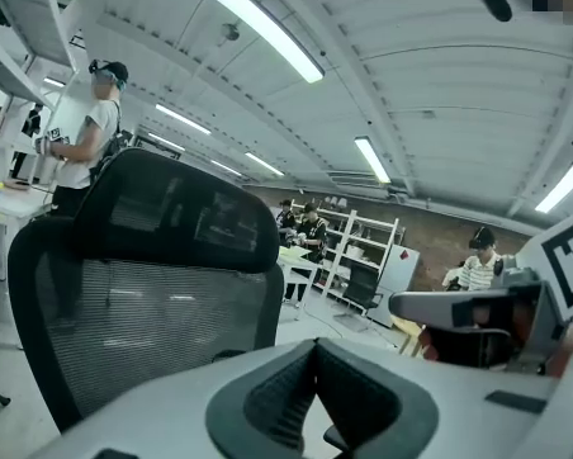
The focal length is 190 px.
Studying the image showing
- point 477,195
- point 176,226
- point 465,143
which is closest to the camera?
point 176,226

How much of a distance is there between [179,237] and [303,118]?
3310 millimetres

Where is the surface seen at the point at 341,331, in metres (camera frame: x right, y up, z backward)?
(0.750, -1.426, -2.375)

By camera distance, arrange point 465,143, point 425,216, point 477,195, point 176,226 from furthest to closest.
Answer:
point 425,216 → point 477,195 → point 465,143 → point 176,226

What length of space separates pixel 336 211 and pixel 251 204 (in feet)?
14.016

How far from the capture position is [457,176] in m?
2.453

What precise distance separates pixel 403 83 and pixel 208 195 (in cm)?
232.2

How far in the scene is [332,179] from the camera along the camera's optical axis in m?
4.434

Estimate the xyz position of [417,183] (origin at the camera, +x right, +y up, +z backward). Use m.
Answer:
(2.630, 0.990, -3.331)

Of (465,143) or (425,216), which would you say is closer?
(465,143)

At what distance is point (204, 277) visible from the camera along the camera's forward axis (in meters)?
0.362

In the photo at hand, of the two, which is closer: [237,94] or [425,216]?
[237,94]

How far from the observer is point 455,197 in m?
3.010

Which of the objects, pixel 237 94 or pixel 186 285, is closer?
pixel 186 285

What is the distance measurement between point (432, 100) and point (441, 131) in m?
0.517

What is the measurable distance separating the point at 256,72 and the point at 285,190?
3267 mm

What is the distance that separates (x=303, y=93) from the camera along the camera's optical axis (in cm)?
238.9

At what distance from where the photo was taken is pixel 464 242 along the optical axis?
2.773 meters

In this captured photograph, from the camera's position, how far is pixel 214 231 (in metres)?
0.348

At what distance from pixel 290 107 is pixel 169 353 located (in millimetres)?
3346

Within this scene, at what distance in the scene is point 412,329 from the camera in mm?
1015

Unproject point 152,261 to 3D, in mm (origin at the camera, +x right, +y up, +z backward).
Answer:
(-221, -50, -285)

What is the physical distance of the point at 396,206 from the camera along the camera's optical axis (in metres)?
3.898
